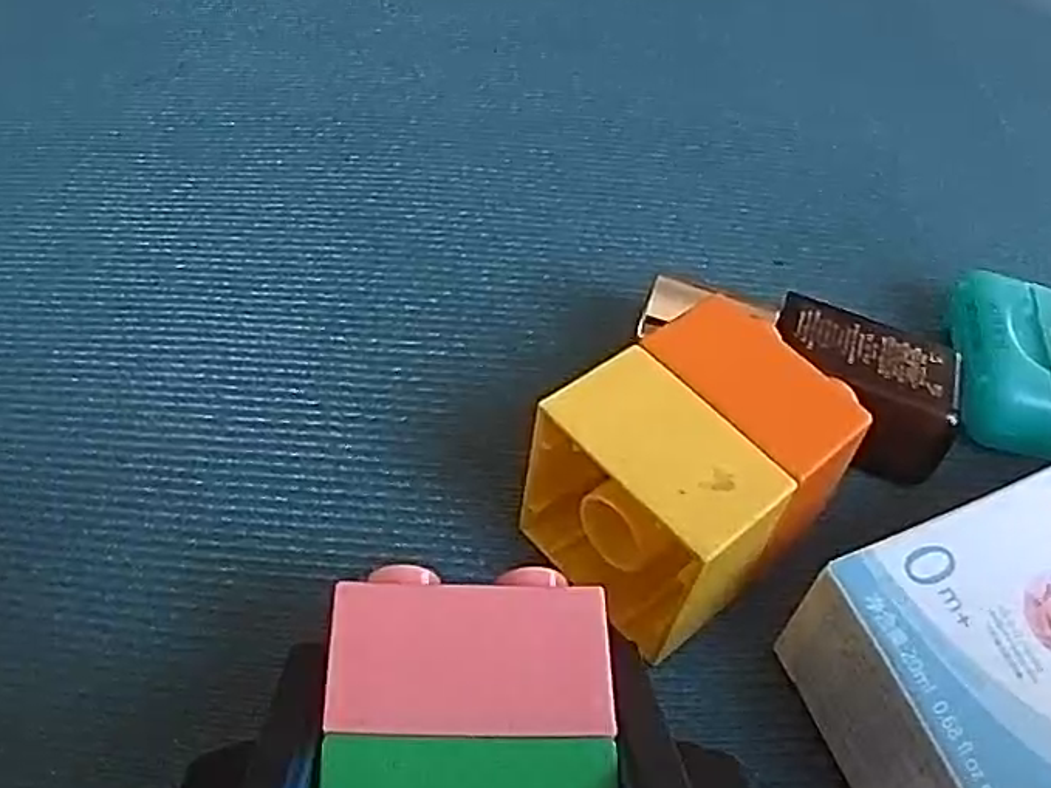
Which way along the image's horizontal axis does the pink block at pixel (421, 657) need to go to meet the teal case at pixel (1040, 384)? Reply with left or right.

Right

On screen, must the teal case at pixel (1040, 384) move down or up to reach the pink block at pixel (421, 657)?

Down

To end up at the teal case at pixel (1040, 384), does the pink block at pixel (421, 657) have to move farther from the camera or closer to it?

Farther

